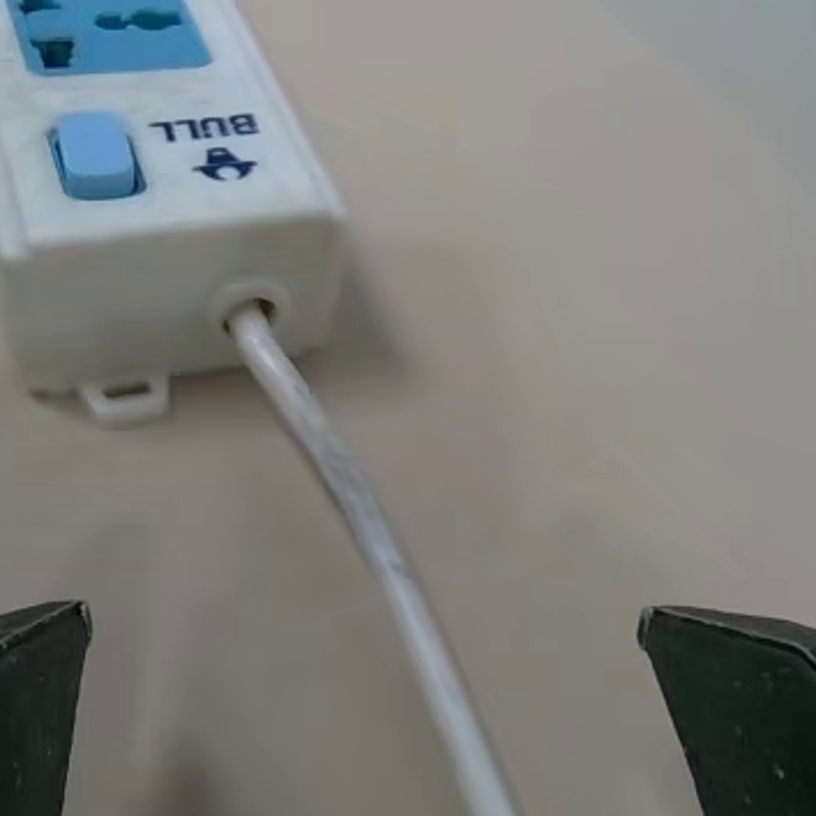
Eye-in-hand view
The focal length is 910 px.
If the camera pans right, will the white charger drift toward the middle of the frame? -> No
If you cut the picture in two and binned the half with the blue switch, which half, left or right, did you bin? -> Left
In an upside-down mirrored copy of this picture, flipped only top to bottom, which half holds the white charger: left or right? -> Left
If someone accidentally deleted half the image and the blue switch vanished, which half went, right or left? -> Left
